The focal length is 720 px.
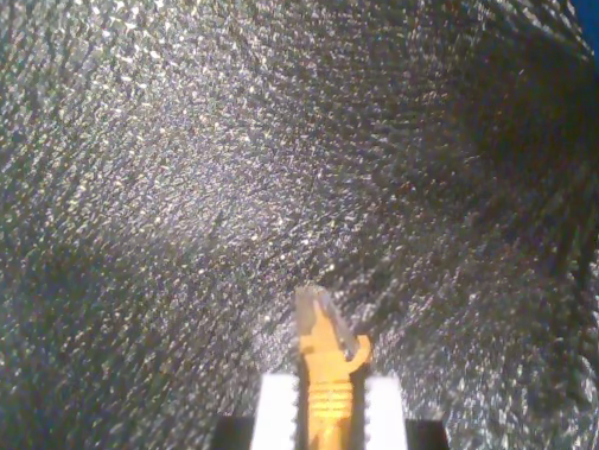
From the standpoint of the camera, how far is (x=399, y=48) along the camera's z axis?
419 millimetres

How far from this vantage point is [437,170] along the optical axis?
410mm

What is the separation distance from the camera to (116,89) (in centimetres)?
39.5

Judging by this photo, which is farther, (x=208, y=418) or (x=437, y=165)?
(x=437, y=165)

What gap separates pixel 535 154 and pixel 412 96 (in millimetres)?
80

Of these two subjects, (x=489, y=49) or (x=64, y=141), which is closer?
(x=64, y=141)

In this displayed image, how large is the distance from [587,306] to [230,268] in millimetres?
204

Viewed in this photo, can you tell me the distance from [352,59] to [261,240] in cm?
11.7

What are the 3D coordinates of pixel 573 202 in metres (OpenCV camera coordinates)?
(0.160, -0.013, 0.418)

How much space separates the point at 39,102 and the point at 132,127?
0.157ft

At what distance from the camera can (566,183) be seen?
41.9 centimetres

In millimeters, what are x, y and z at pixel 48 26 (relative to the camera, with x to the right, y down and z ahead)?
(-133, -105, 395)

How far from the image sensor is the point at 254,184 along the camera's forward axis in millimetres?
396

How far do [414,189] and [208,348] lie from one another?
0.143 m

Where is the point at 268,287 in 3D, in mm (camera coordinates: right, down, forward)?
(-16, 34, 387)

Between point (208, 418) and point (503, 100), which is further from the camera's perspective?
point (503, 100)

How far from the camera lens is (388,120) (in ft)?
1.349

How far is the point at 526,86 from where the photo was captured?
42.6cm

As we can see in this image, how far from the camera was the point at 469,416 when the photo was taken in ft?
1.274

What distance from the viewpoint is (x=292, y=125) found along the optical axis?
1.327 feet

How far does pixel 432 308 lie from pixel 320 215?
3.15 inches
